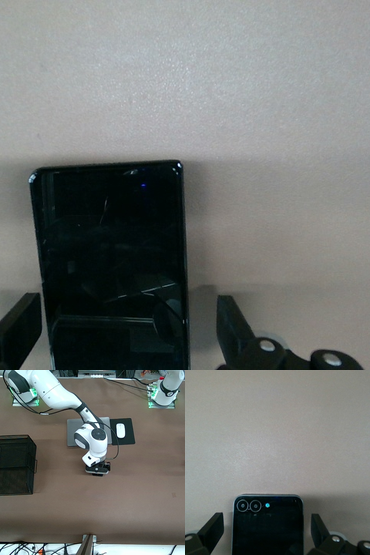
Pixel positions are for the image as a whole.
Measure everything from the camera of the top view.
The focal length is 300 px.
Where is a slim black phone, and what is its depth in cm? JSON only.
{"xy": [109, 263], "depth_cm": 13.9}
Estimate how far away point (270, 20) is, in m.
0.132
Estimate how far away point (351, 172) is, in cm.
14.5
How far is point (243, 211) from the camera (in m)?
0.148
